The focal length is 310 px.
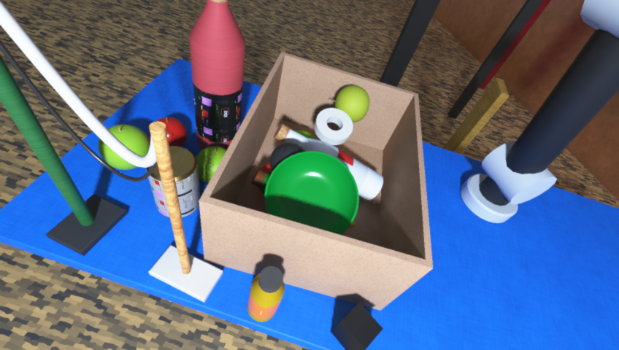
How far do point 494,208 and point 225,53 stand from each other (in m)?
0.627

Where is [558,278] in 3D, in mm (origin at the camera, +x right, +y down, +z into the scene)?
(510, 212, 634)

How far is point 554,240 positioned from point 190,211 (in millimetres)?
785

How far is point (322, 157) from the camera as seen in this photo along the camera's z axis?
477 mm

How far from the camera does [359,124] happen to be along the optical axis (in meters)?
0.725

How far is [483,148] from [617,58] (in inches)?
78.18

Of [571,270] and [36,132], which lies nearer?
[36,132]

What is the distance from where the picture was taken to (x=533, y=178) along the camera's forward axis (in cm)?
59.1

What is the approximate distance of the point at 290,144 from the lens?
50.1 centimetres

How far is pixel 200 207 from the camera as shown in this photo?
38.4cm

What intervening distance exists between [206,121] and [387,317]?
1.537ft

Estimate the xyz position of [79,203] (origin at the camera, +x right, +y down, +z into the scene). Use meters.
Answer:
(-0.329, 0.040, 0.442)

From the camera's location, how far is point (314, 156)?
18.76 inches

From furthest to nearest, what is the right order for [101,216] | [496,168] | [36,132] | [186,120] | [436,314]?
[186,120], [496,168], [436,314], [101,216], [36,132]

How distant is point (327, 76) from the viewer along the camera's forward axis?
653 mm

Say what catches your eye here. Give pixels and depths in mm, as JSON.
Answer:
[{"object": "block", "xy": [357, 329], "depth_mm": 427}, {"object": "bowl", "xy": [313, 192], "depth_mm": 487}, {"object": "bottle", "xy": [266, 294], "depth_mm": 393}]

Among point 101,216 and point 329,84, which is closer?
point 101,216

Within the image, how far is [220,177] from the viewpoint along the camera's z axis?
408mm
